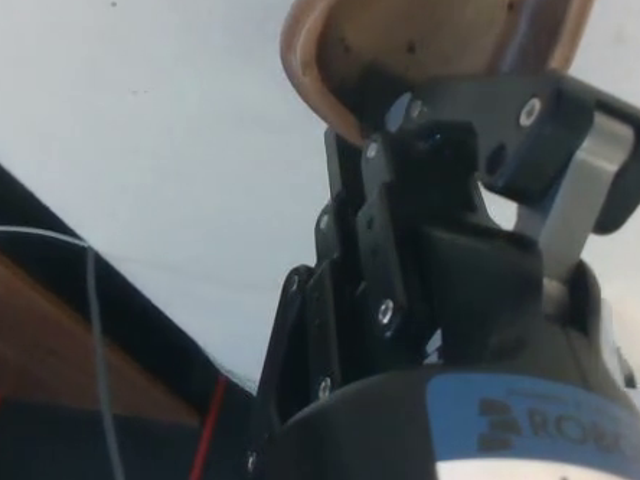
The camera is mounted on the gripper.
Prompt: how far is it the surface at (x=224, y=250) to the surface at (x=146, y=470)
Tell me briefly.
Response: About 0.71 m, straight-line.

Prompt: The surface at (x=224, y=250) nearer to the lens than the surface at (x=18, y=391)? (Y/N)
Response: Y

Prompt: camera to the surface at (x=182, y=443) distance pls
Tell me briefly.
Response: 1.24 m or so.

Prompt: How far off is the surface at (x=54, y=378) from whoever took this picture? Answer in a sentence.
Response: It's about 1.21 m away.

Prompt: What's the camera depth reading for the surface at (x=146, y=470)? Answer in a sentence.
Response: I'd estimate 1.24 m.

